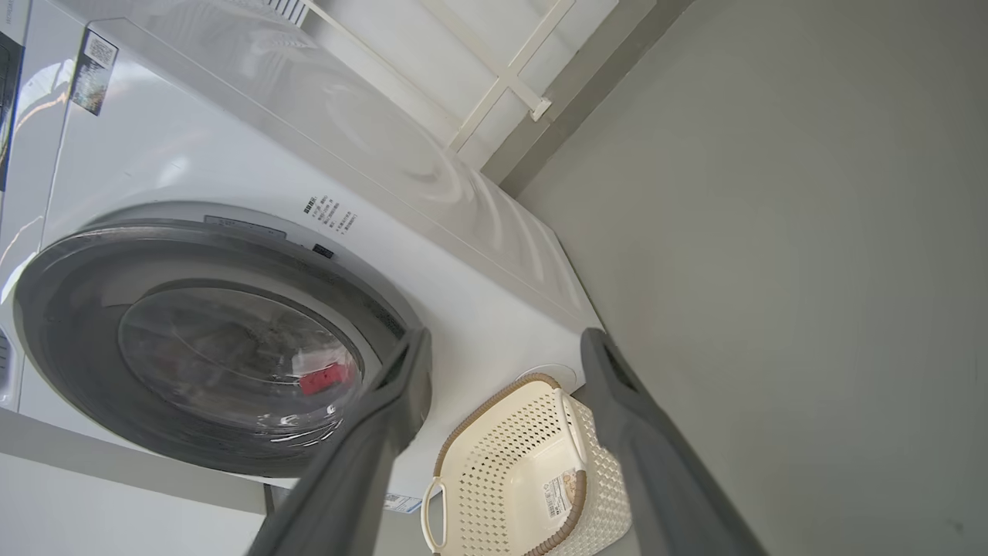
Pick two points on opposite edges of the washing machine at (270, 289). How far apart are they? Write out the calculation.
Actual size ≈ 65.4 cm
Edges: (225, 471), (330, 54)
Size in the image = √((330 − 225)² + (471 − 54)²) = 430 px
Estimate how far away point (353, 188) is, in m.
0.38
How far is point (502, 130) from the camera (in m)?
1.17
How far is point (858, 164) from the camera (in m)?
0.44
